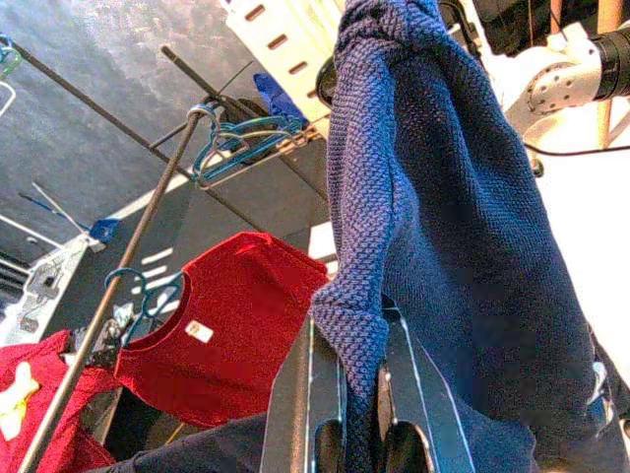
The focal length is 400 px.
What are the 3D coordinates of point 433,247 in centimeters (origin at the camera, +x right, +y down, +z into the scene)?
(3.4, 0.4, 11.5)

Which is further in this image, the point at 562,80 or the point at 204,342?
the point at 204,342

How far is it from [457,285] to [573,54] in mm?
325

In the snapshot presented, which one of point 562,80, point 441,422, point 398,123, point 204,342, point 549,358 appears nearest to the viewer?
point 441,422

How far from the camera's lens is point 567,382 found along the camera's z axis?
0.144 m

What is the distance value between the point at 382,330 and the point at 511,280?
69 millimetres

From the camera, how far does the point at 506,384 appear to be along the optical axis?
0.496ft

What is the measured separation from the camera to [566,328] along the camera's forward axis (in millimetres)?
130

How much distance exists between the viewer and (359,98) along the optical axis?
0.083 m

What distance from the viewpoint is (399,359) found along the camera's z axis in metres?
0.070

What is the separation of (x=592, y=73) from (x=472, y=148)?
1.036ft

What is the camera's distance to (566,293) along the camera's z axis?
0.408 feet

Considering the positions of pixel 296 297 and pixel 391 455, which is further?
pixel 296 297

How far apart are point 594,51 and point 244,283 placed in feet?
1.987

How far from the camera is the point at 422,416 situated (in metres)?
0.062

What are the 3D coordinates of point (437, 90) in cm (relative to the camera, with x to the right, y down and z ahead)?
(2.8, -3.3, 9.1)

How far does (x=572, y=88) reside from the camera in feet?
1.113

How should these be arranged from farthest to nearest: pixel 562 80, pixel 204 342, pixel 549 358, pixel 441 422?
pixel 204 342 → pixel 562 80 → pixel 549 358 → pixel 441 422

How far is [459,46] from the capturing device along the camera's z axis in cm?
8.9

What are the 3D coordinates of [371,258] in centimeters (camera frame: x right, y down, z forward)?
(1.0, 0.4, 7.2)

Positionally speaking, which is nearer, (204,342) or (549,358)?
(549,358)
